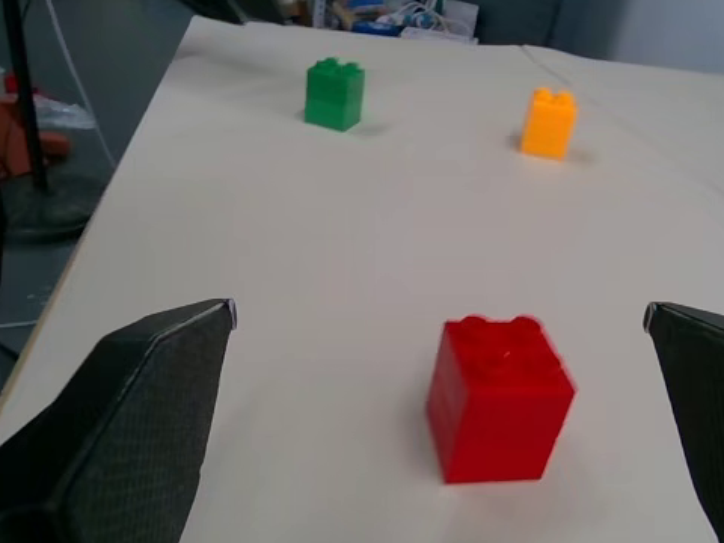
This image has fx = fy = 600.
i need the depth for the orange-yellow brick seen at x=552, y=115
(in cm) Roughly is fine.
41

What's the distance between the red cube seen at x=501, y=389 and the orange-yellow brick seen at x=552, y=115 in cm? Roughly is fine.
29

Can you tell how far the red cube seen at x=501, y=389 is from the camera in cm? Roughly is fine.
16

width of the orange-yellow brick seen at x=552, y=115 in cm? Roughly is fine.
3

